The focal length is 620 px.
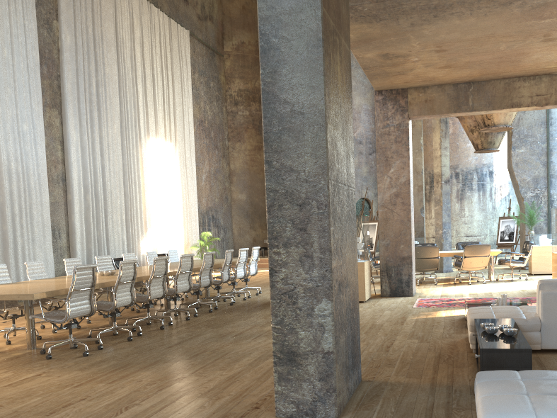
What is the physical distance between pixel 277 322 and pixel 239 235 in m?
22.9

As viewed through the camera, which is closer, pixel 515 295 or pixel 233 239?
pixel 515 295

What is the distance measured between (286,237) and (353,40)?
5201mm

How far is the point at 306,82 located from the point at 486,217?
2142cm

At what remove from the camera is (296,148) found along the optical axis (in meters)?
4.25

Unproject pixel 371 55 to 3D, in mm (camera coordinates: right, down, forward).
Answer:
(1379, -2248, 9476)

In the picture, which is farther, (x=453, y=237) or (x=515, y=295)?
(x=453, y=237)

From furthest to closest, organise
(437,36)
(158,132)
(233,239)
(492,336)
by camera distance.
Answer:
(233,239), (158,132), (437,36), (492,336)

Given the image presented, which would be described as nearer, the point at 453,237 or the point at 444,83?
the point at 444,83

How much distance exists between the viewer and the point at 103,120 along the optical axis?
1750 centimetres

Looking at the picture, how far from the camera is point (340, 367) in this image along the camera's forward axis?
4.29 metres

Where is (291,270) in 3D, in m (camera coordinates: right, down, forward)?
(0.09, 0.42, 4.24)

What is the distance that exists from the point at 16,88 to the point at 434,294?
32.6 feet

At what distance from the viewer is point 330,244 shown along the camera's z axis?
164 inches

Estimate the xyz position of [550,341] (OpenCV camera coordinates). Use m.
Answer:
(2.67, 1.29, 5.89)

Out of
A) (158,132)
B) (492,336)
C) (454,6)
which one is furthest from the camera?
(158,132)

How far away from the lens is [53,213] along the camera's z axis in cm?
1529

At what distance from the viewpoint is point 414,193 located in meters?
18.4

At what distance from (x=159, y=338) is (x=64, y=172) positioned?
29.9ft

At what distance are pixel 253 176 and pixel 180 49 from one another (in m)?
6.70

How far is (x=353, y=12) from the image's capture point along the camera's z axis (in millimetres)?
7634

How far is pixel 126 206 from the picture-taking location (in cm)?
1829

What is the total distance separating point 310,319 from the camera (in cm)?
419
